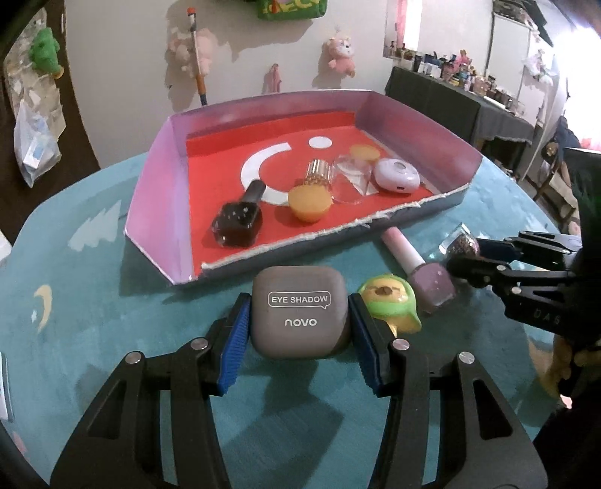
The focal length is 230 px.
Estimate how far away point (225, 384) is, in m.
0.065
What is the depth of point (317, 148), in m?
0.290
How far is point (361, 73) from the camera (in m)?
1.090
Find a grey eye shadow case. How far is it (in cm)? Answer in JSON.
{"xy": [299, 313], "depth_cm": 10.2}
